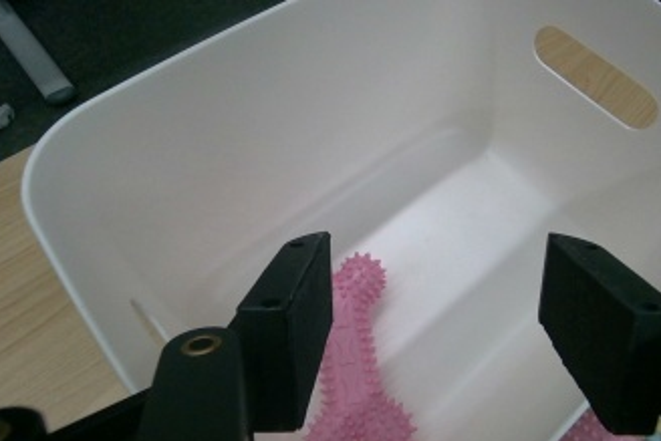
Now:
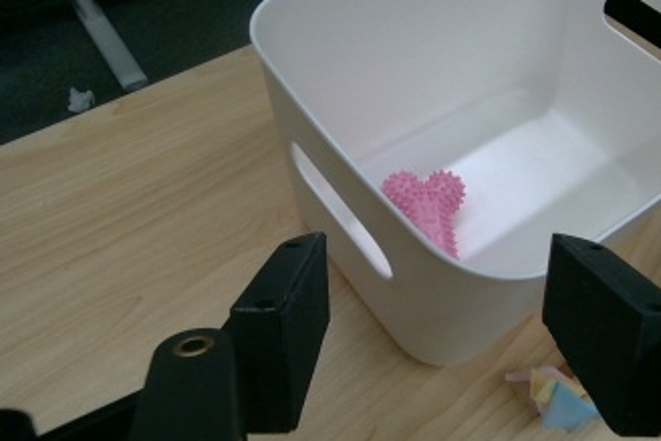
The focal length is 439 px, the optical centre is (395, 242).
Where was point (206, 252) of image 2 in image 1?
[82, 379]
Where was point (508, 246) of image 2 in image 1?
[442, 333]
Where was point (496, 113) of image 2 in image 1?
[425, 159]
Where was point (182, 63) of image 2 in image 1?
[111, 64]
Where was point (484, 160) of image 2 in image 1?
[412, 222]
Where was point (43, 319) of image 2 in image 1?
out of view
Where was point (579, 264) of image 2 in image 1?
on the gripper
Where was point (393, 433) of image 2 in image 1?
out of view
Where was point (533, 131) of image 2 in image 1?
[468, 178]
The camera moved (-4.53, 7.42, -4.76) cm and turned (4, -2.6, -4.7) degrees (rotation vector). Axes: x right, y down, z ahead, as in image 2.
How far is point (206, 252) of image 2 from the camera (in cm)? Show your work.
In image 1: (82, 379)
Lens distortion: small
Without the rotation = (82, 379) rotated by (-4, 2.6, 4.7) degrees = (93, 383)
Parallax in y = 383 − 252 = 131 px
Pixels from centre = 383 − 242 = 141 px
Depth = (focal length × move down − pixels from centre × move ahead) / parallax = (439 × 7.42 − 141 × (-4.76)) / 131 = (3257.38 − (-671.16)) / 131 = 3928.54 / 131 = 30.0 cm
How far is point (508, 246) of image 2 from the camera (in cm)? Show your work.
In image 1: (442, 333)
Lens distortion: small
Without the rotation = (442, 333) rotated by (-4, 2.6, 4.7) degrees = (454, 371)
Parallax in y = 371 − 246 = 125 px
Pixels from centre = 371 − 242 = 129 px
Depth = (focal length × move down − pixels from centre × move ahead) / parallax = (439 × 7.42 − 129 × (-4.76)) / 125 = (3257.38 − (-614.04)) / 125 = 3871.42 / 125 = 31.0 cm
